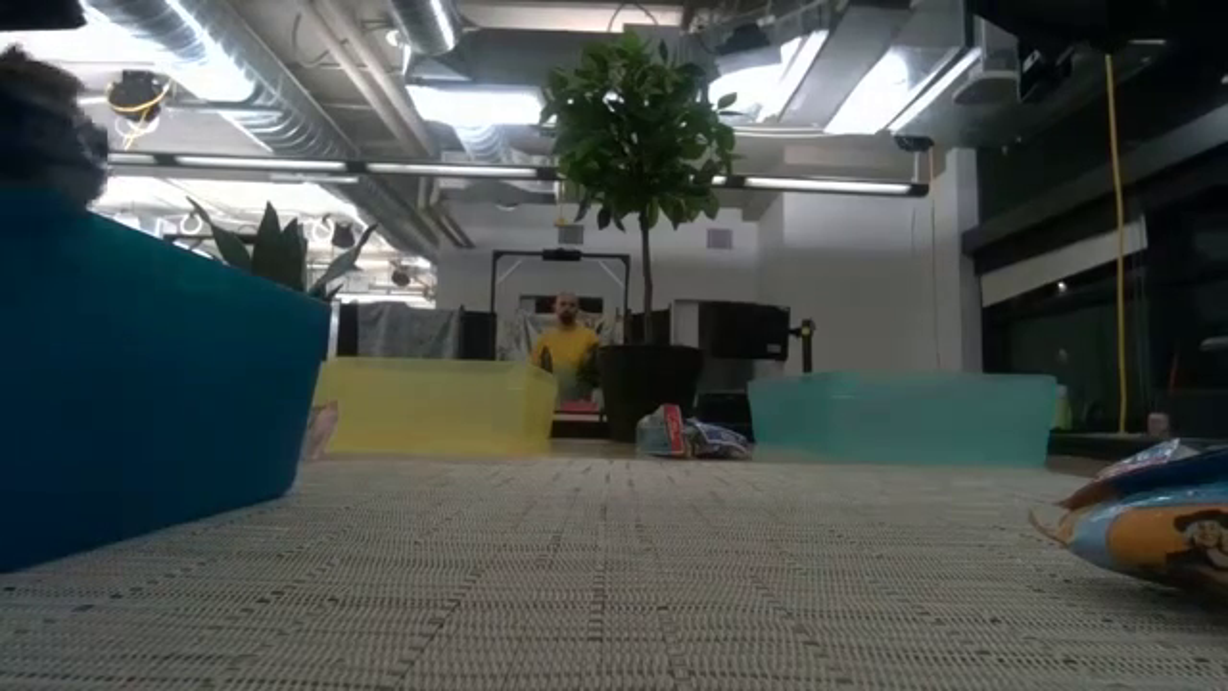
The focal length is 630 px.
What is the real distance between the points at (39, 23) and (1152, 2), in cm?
56.0
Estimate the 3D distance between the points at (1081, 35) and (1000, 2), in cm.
7.5
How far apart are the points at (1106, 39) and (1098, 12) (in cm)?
4.9
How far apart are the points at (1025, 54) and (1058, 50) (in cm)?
7.6
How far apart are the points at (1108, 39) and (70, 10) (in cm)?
56.7
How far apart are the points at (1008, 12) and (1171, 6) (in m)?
0.087
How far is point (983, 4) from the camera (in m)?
0.416
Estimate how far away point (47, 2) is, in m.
0.225
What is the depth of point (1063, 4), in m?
0.388
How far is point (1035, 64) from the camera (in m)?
0.483
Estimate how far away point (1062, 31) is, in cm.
41.5
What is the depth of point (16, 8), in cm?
21.9
